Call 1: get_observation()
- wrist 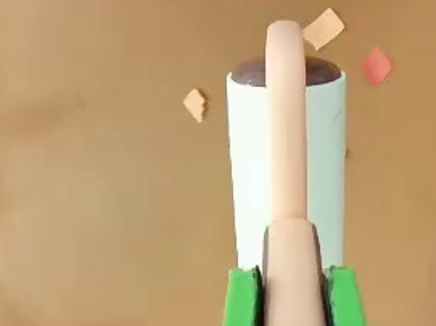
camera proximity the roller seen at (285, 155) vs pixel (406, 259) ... the roller seen at (285, 155)
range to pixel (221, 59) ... 18.1 inches
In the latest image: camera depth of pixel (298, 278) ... 5.9 inches
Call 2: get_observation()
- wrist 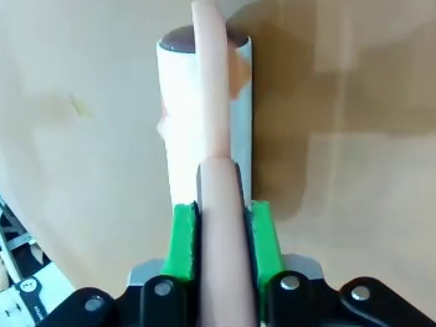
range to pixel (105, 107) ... 14.0 inches
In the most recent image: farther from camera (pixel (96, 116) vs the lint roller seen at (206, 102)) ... pixel (96, 116)
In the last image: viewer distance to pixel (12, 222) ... 88.3 inches
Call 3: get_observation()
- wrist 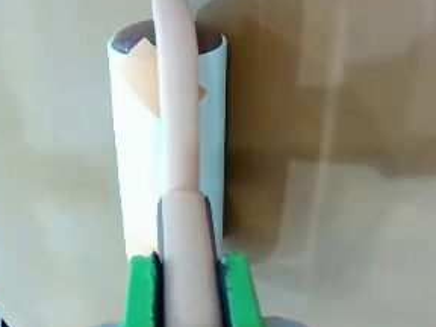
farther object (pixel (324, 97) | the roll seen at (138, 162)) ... the roll seen at (138, 162)
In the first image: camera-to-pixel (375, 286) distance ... 15.4 inches
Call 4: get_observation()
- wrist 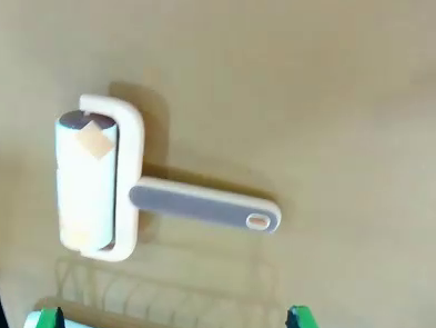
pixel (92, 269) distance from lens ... 14.9 inches
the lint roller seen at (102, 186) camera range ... 11.2 inches
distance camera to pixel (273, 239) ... 12.3 inches
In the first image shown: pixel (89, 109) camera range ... 22.2 inches
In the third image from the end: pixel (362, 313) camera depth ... 4.1 inches
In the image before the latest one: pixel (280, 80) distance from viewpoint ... 7.7 inches
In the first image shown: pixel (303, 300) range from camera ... 5.6 inches
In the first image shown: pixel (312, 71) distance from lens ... 8.1 inches
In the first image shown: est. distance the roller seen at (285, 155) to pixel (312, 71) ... 1.6 inches
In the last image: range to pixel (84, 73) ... 11.6 inches
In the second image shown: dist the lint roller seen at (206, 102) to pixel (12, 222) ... 93.1 inches
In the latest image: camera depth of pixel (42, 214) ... 14.4 inches
